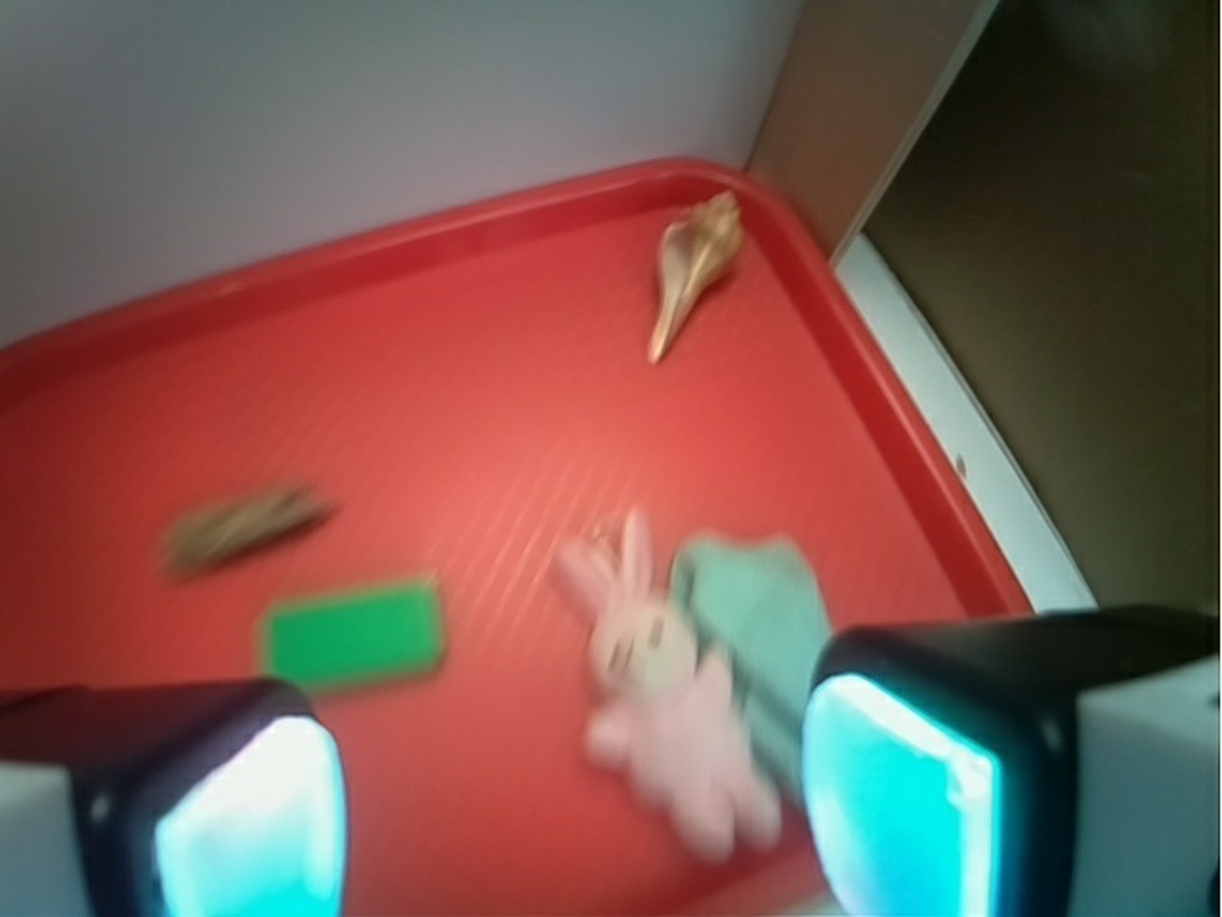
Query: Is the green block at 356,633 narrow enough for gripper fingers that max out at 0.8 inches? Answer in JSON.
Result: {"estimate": false}
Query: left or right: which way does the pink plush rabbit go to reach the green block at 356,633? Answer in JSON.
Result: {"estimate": "left"}
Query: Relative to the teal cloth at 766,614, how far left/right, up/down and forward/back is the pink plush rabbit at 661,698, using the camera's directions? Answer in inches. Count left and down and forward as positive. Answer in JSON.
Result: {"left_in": 1.5, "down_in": 1.0, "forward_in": -0.5}
